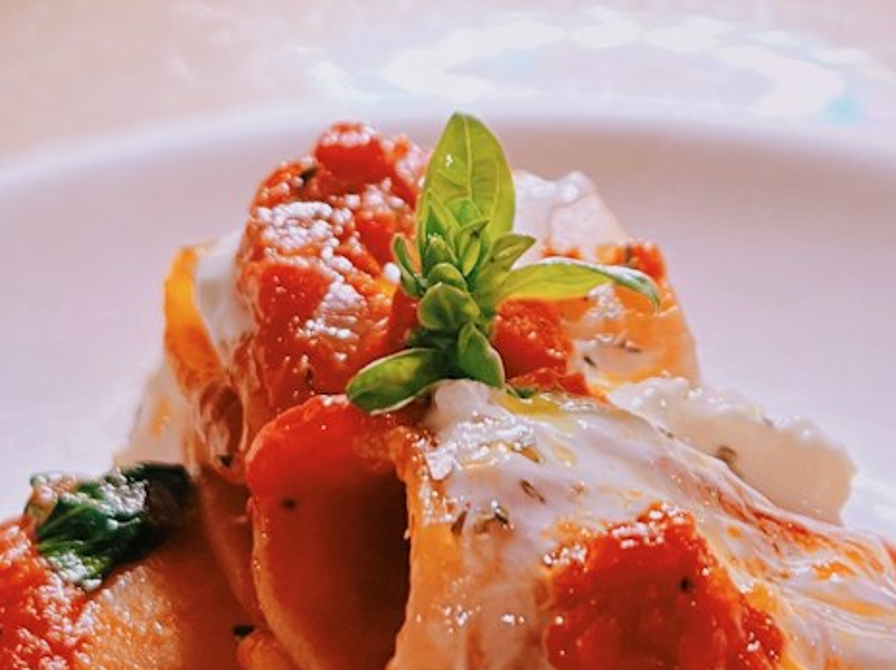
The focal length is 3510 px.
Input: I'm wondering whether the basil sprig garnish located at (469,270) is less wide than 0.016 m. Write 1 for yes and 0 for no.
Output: 0
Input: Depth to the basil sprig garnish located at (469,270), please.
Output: Roughly 0.447 m
